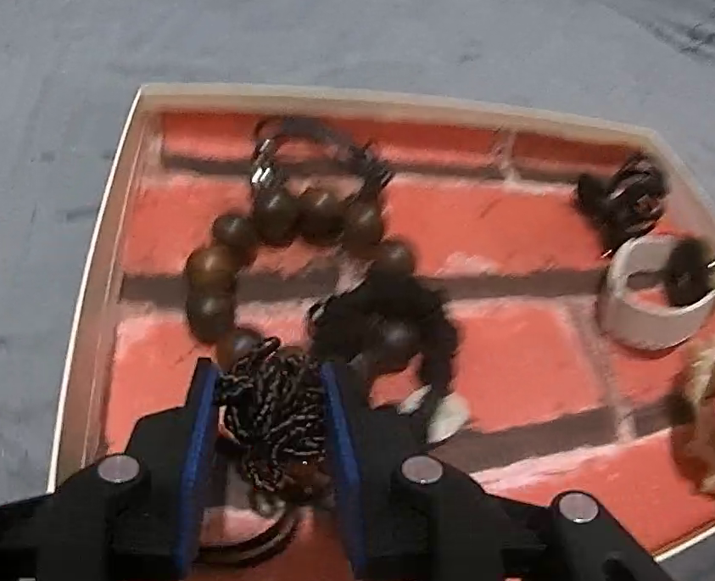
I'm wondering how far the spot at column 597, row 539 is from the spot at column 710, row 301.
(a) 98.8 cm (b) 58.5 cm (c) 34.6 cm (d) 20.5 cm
d

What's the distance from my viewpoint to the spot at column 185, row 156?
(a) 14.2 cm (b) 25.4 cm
b

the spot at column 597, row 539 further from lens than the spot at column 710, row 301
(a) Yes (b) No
b

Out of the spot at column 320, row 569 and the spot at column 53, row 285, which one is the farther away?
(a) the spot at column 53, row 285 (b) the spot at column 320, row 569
a

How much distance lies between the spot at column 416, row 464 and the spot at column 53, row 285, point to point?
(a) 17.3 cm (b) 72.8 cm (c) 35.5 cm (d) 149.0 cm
a

